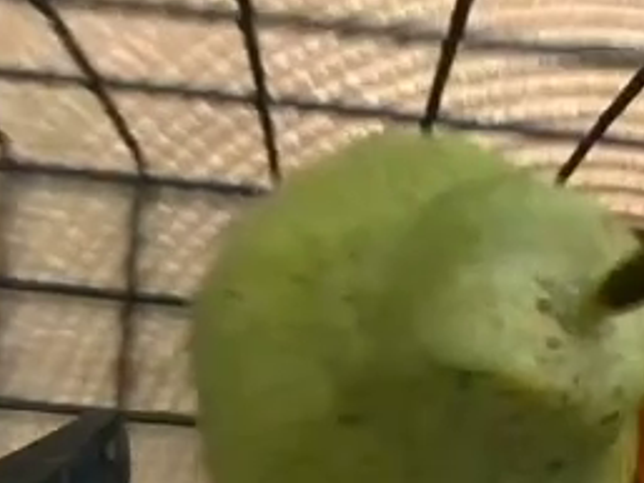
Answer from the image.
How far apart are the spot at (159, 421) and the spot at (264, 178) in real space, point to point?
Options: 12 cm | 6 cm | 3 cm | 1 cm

6 cm

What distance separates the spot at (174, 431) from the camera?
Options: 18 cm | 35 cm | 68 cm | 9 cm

18 cm

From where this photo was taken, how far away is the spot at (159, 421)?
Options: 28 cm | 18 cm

18 cm

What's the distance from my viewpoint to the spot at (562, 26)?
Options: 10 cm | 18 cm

18 cm

